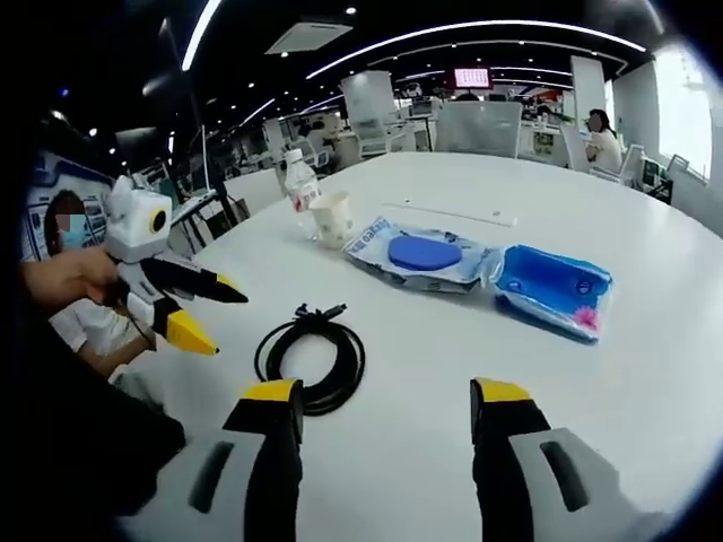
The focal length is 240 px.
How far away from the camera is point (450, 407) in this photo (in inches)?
7.29

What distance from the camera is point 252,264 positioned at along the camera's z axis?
1.478 feet

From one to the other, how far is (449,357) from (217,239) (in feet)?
2.51

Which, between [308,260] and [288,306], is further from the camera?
[308,260]

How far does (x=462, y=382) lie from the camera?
0.658 feet

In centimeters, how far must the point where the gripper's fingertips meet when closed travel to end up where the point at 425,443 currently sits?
9.6

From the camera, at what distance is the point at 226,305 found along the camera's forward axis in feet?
1.17

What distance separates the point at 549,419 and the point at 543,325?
11.0 cm

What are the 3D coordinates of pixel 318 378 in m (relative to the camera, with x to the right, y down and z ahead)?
(-0.065, 0.107, 0.229)

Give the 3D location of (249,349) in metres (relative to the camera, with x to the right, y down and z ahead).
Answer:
(-0.173, 0.096, 0.273)

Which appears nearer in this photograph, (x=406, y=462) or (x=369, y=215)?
(x=406, y=462)

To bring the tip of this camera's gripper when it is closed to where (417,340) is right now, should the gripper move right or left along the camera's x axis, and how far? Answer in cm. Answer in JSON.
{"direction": "right", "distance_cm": 2.8}

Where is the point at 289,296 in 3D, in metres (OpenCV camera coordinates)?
(-0.137, 0.030, 0.346)

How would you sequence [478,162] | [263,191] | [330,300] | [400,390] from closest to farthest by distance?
[400,390] < [330,300] < [478,162] < [263,191]

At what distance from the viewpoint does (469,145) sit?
97.5 centimetres

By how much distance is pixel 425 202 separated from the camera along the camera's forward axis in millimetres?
522

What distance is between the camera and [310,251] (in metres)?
0.44

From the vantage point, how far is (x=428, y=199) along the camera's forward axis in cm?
53.7

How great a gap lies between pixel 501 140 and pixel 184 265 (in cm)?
116.8

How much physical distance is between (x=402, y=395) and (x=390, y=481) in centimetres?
8.4

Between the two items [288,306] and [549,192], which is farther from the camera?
[549,192]

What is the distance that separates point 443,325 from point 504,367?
0.273 feet

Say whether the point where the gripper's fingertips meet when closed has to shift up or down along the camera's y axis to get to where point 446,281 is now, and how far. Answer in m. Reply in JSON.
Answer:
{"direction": "up", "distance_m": 0.049}

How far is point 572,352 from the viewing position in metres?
0.19

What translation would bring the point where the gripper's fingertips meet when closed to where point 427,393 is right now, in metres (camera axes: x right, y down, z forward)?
(0.032, 0.053, 0.073)

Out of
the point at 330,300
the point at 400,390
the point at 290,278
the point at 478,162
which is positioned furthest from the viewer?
the point at 478,162

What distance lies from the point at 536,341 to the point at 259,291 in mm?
406
